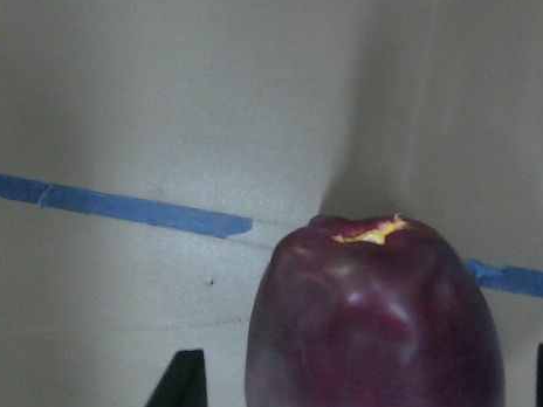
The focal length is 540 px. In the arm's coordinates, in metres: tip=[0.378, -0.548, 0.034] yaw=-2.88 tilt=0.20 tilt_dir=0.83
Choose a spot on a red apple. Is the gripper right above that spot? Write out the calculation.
Red apple: at (373, 349)
Spot straight below the gripper: (367, 358)
Gap right in the image ≈ 0.003 m
Gap up in the image ≈ 0.016 m
Image right, in the arm's axes = (cos(yaw), sin(yaw)) = (cos(-2.88), sin(-2.88)) = (-0.966, -0.259)
Image up, in the arm's axes = (-sin(yaw), cos(yaw)) = (0.259, -0.966)
Move = gap right × image right + gap up × image up = 0.003 × (-0.966, -0.259) + 0.016 × (0.259, -0.966) = (0.001, -0.016) m
Target = tip + move = (0.378, -0.548) + (0.001, -0.016) = (0.379, -0.564) m
Distance to move = √(0.001² + (-0.016)²) = 0.016 m
Lined up (within 0.02 m)? 0.016 < 0.02, so yes
